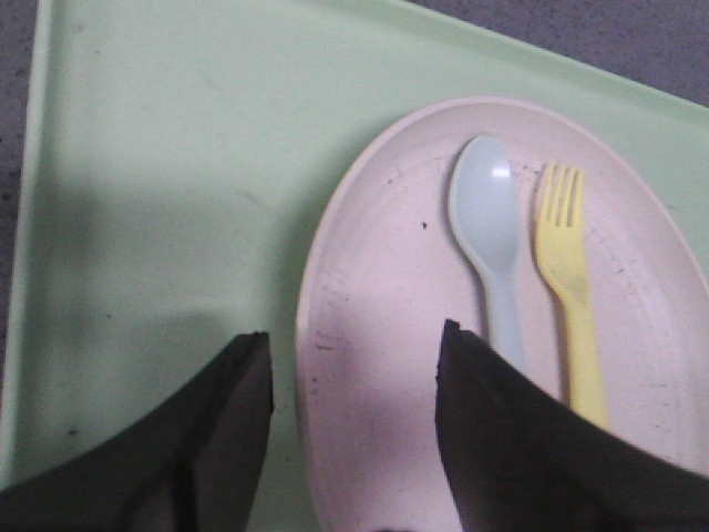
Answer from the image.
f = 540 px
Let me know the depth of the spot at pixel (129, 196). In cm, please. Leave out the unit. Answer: 15.1
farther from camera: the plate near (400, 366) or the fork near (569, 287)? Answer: fork
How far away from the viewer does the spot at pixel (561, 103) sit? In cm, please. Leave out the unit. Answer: 26.7
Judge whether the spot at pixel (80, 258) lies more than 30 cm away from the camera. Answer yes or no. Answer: no
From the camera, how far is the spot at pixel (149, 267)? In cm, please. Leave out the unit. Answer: 14.8
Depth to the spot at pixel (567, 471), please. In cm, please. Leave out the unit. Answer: 6.8
